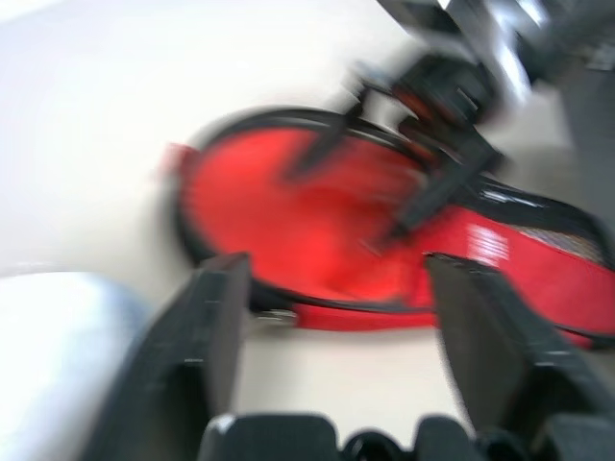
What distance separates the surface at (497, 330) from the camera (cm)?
7.3 centimetres.
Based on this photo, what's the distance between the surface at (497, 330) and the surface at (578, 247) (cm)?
24.5 centimetres.
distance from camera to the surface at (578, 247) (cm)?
26.4 centimetres.
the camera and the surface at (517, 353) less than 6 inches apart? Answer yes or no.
Yes.
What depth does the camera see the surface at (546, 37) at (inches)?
8.0 inches.
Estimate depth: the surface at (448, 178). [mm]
197 millimetres.
